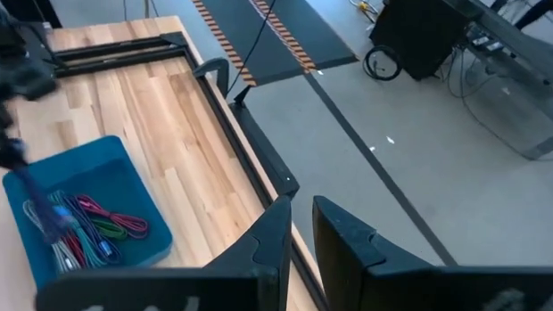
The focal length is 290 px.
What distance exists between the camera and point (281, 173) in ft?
3.500

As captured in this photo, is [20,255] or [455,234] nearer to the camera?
[20,255]

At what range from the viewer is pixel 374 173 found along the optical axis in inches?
72.69

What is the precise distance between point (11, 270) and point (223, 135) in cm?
44.3

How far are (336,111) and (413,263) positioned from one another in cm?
209.2

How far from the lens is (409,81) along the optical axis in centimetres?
247.4

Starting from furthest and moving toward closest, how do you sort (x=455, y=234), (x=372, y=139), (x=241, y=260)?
(x=372, y=139) > (x=455, y=234) > (x=241, y=260)

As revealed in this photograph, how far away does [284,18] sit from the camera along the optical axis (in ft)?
8.559

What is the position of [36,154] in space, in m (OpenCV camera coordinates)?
(-0.481, -0.002, 0.574)

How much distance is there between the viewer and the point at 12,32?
1.870 ft

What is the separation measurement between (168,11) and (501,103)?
297.3cm

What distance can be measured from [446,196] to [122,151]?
1926 millimetres

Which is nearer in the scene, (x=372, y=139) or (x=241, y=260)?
(x=241, y=260)

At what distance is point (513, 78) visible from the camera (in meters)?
2.538

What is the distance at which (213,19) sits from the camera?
2.372 metres

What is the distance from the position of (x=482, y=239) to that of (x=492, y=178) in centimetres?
54.2

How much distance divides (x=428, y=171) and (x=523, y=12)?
188.9 cm

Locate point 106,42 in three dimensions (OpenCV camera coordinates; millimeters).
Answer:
(-455, -304, 771)

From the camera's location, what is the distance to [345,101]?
216.7 centimetres

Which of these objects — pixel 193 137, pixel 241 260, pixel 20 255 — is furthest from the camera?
pixel 193 137

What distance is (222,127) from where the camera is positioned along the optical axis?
2.293ft

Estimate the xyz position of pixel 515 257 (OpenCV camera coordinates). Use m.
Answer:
(1.434, 0.611, 1.727)

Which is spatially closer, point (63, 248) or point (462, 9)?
point (63, 248)
